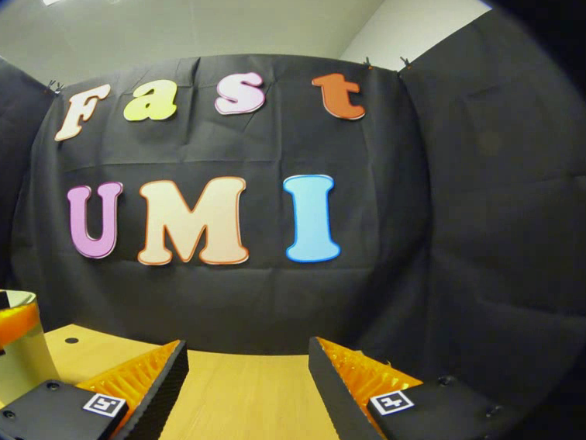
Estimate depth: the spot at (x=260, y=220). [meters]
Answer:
It's about 0.740 m away.
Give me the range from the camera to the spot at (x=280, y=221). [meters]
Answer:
It's roughly 0.744 m from the lens.
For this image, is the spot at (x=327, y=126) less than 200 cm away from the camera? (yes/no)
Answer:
yes
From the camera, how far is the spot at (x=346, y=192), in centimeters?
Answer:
It's 77.8 cm away.
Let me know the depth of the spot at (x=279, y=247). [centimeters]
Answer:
72.8 cm or so.
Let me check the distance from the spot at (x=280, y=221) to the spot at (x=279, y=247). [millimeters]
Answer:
Close to 84 mm.
